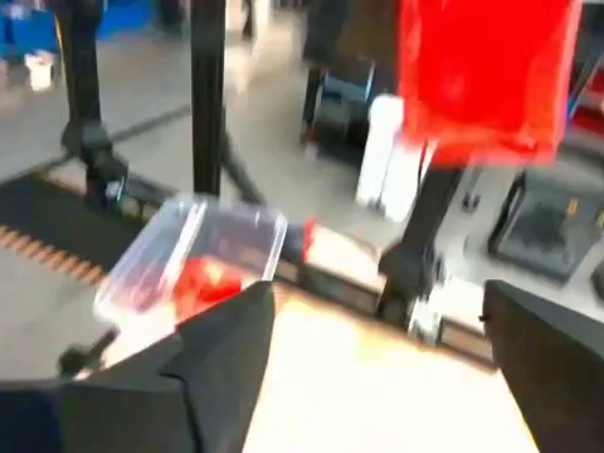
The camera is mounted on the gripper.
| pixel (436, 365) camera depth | 0.6 metres. |
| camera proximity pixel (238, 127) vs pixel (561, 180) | Pixel (561, 180). |
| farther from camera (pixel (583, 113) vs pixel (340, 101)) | Pixel (583, 113). |
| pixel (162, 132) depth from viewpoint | 3.0 metres. |
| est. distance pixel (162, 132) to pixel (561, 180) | 2.6 metres. |
